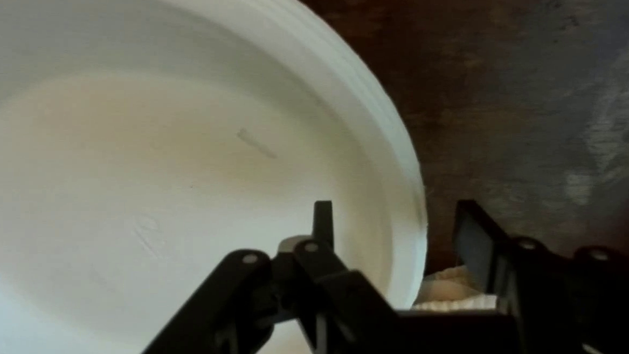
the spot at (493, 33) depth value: 155 mm
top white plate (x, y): (193, 204)
